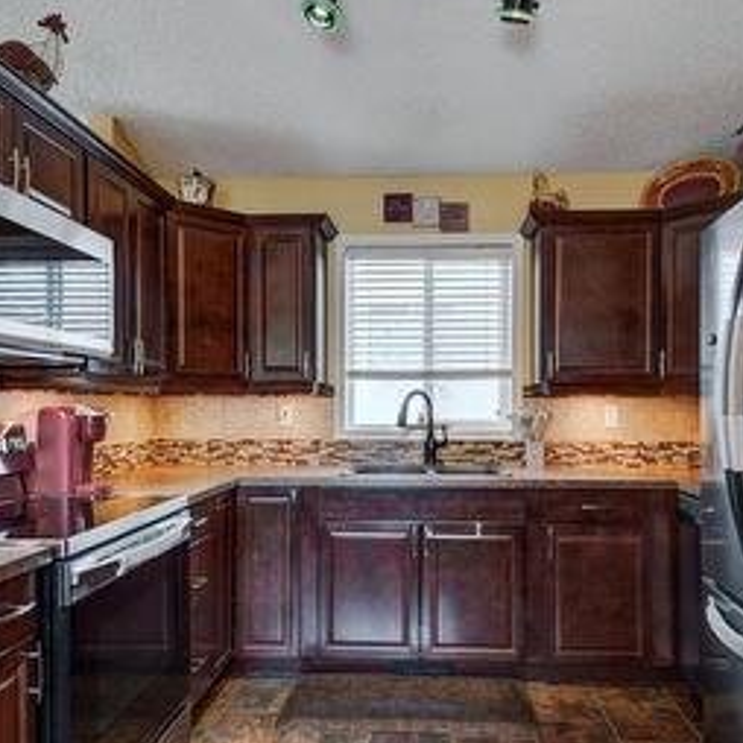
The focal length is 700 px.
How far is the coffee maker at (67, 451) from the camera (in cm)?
237.3
